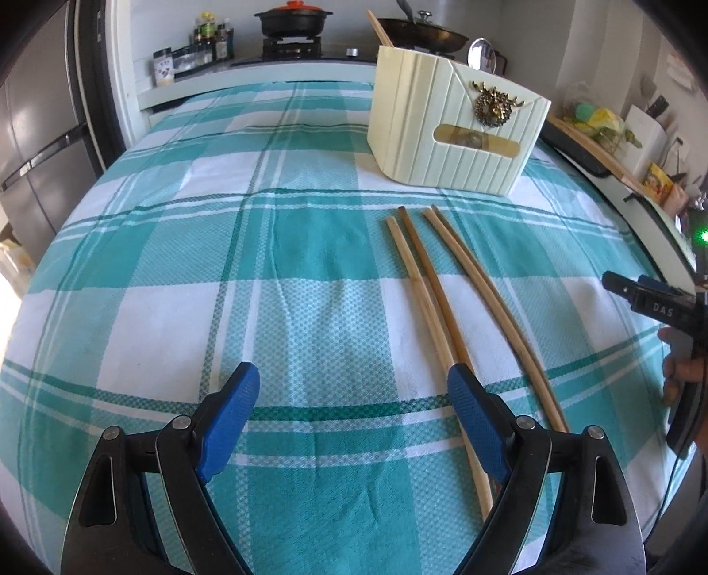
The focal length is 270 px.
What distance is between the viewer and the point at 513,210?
0.791 feet

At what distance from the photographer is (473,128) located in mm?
190

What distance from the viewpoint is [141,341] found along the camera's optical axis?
12.4cm

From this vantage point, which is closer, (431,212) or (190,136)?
(431,212)

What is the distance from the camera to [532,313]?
0.534 feet

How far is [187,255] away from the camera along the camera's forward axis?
0.165m

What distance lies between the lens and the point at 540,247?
0.691 feet

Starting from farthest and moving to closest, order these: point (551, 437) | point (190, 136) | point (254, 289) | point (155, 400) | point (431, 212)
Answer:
point (190, 136) → point (431, 212) → point (254, 289) → point (155, 400) → point (551, 437)

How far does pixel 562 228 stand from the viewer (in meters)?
0.240

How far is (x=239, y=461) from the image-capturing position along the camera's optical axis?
97mm

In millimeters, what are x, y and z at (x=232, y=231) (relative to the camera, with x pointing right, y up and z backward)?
(-87, 44, -182)

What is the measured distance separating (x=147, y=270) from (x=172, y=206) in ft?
0.249

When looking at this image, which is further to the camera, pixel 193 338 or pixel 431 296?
pixel 431 296

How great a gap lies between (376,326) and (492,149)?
0.203m

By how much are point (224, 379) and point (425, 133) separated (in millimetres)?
229

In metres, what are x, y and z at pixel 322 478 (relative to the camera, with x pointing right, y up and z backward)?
(-0.013, -0.080, -0.098)

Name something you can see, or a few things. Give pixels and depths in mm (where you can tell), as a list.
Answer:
- spoon (481, 53)
- lidded pot (294, 20)
- fridge (40, 132)
- cream ribbed utensil holder (455, 119): 183 mm

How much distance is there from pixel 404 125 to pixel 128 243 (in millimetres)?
251
